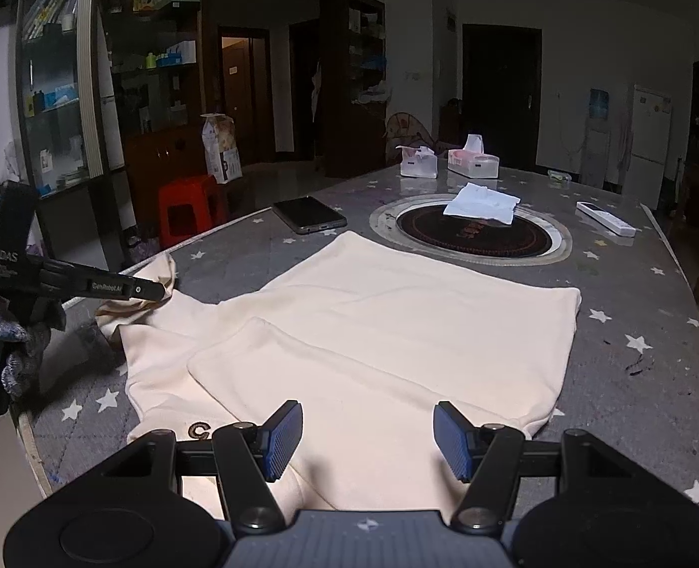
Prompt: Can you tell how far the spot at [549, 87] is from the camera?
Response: ~3705 mm

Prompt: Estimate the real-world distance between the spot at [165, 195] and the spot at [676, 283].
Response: ~2170 mm

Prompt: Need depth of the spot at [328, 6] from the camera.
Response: ~3109 mm

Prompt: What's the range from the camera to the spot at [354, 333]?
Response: ~292 mm

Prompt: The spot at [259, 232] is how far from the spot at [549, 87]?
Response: ~4757 mm

